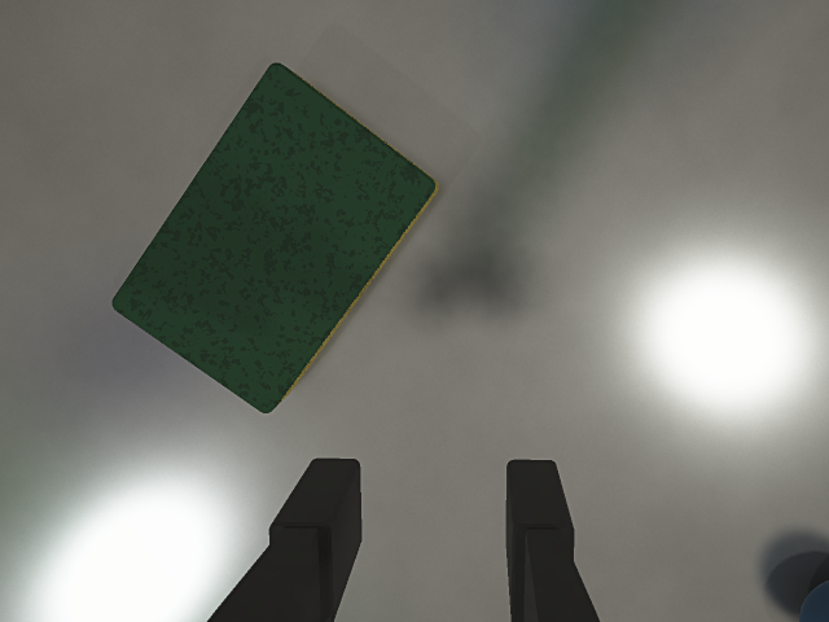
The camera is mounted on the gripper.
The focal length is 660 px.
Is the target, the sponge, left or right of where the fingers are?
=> left
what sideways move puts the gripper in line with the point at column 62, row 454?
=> left: 173 mm
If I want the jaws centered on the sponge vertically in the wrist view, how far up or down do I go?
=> up: 50 mm
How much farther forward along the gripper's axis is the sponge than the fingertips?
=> 114 mm
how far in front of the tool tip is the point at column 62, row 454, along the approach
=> 139 mm
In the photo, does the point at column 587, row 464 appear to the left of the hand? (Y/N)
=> N
